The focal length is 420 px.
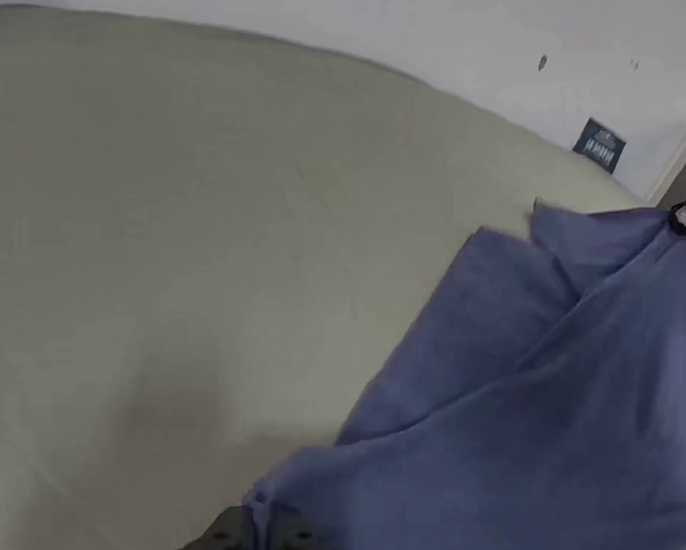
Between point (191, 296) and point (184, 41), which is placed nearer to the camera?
point (191, 296)

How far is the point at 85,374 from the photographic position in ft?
0.56

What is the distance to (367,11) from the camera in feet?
2.88

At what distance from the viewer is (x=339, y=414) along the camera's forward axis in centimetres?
20.6

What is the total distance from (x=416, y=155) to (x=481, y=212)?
0.12 metres

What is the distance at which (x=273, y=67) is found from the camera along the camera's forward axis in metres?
0.64

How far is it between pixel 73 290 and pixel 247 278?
105mm

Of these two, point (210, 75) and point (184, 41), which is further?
point (184, 41)

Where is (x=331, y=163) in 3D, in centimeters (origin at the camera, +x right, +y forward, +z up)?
(-0.9, 41.2, 11.1)

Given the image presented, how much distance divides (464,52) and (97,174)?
964 mm

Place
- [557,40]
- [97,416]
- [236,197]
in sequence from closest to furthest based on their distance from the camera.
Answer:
[97,416], [236,197], [557,40]

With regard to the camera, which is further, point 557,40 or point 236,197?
point 557,40

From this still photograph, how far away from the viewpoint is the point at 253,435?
181 mm

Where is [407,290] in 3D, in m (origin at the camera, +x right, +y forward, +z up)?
(0.047, 0.299, -0.011)

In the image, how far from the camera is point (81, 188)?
26.3cm

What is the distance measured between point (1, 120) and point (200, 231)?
0.27m

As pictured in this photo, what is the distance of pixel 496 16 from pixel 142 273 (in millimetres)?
1058

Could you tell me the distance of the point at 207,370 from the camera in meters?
0.20

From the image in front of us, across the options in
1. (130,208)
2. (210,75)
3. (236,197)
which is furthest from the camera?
(210,75)

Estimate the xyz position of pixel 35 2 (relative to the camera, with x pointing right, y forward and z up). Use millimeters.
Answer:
(-723, 732, 744)

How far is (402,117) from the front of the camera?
63.5 cm

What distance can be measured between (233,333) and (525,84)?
3.645 ft

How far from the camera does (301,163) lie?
39.0cm
